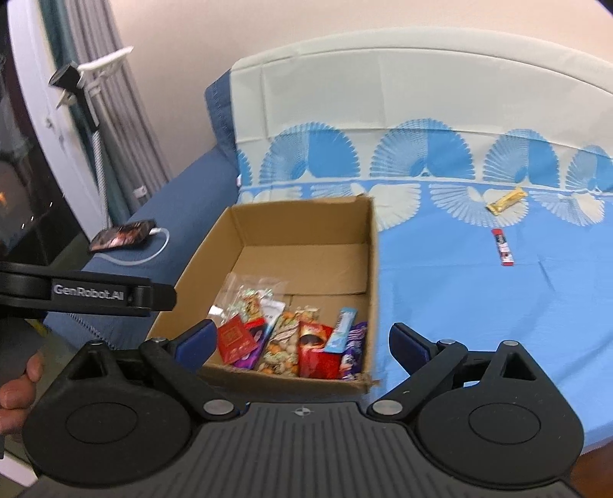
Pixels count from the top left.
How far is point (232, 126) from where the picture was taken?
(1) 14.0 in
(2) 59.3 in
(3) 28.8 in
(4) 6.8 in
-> 3
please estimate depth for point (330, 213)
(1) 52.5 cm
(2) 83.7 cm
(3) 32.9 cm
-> 1
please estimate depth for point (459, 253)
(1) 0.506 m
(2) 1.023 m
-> 1
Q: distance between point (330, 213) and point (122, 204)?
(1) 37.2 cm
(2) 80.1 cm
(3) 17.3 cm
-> 2
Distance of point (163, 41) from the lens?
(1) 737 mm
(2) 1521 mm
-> 1
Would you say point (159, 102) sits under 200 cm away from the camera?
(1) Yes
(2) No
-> 1
